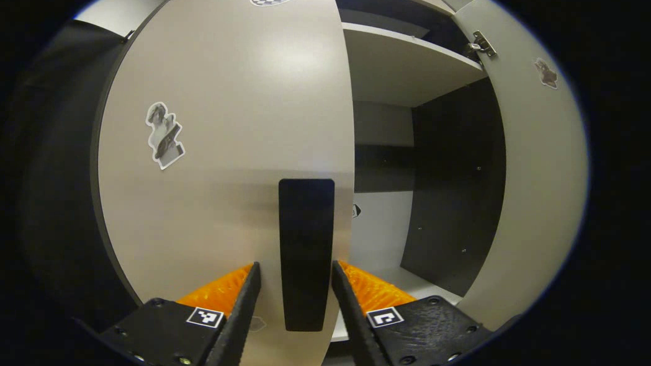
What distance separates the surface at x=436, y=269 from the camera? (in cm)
30.8 cm
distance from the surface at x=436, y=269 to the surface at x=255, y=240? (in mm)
355 mm
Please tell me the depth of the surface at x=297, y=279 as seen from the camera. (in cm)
11.7 cm
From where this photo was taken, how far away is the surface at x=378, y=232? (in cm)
42.5 cm
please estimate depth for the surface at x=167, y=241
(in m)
0.111 m
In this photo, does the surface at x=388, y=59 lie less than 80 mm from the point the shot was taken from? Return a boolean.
false
